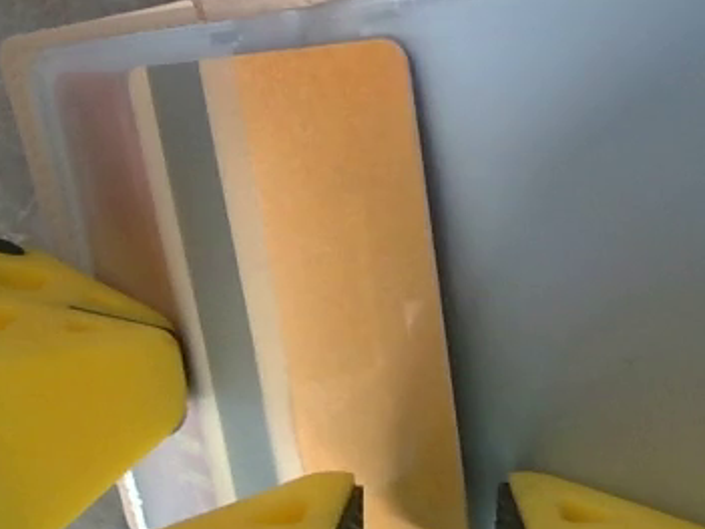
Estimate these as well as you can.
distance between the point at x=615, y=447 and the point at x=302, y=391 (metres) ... 0.044
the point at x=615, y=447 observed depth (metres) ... 0.076
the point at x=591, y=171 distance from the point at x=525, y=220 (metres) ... 0.009
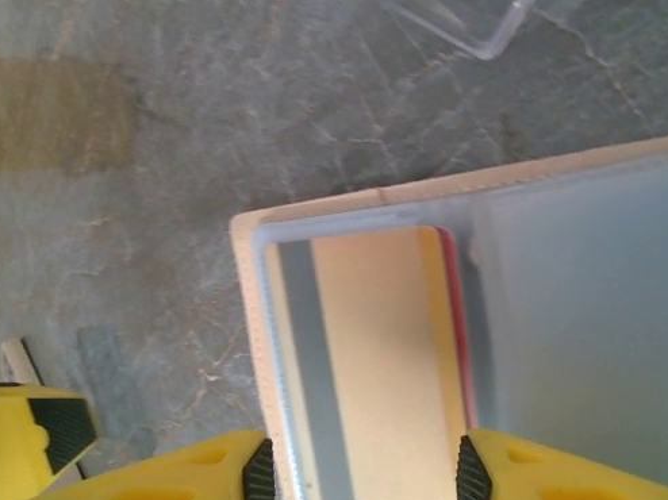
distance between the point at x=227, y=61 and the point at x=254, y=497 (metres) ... 0.117
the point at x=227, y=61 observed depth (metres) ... 0.151
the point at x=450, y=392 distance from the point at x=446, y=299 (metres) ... 0.019
